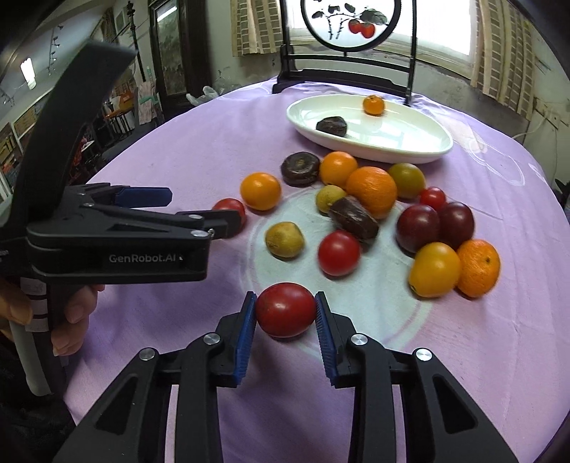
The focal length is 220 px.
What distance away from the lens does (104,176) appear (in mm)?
298

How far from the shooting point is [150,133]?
0.38 metres

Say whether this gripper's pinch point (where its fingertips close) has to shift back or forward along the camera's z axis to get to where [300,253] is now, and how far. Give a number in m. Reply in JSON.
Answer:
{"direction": "forward", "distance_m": 0.038}

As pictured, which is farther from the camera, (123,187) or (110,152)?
(110,152)

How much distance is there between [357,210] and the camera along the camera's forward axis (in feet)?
0.48

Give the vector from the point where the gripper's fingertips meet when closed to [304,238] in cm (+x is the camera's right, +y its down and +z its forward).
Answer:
(1.3, -3.9, 3.3)

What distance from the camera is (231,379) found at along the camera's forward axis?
0.06m

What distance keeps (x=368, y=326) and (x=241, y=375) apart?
3.66 inches

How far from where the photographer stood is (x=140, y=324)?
13.5cm

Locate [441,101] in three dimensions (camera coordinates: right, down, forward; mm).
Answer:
(762, -692, 706)

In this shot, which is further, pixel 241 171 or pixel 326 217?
pixel 241 171

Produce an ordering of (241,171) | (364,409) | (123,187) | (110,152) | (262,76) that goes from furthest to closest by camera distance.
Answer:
(110,152) > (262,76) > (241,171) > (123,187) > (364,409)

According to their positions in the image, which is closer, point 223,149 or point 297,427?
point 297,427

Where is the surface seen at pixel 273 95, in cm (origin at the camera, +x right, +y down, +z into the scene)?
(-3.2, -35.7, 44.8)

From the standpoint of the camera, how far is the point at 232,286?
0.15 meters

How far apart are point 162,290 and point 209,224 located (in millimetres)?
82

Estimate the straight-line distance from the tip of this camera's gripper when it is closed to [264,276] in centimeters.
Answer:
3.5

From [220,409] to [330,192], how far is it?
7.04 inches

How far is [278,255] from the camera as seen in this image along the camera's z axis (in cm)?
16.0

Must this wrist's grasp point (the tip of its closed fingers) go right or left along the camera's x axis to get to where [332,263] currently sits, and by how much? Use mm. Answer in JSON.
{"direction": "right", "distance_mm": 29}

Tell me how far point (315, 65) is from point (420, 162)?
1.14 metres

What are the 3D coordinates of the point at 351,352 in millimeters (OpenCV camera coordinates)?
(24, 40, 70)

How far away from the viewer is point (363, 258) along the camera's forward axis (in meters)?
0.16

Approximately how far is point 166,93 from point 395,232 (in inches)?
79.04

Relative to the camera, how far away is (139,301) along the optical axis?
0.15m

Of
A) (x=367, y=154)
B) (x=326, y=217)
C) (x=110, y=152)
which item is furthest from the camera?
(x=110, y=152)

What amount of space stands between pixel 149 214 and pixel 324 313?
92 mm
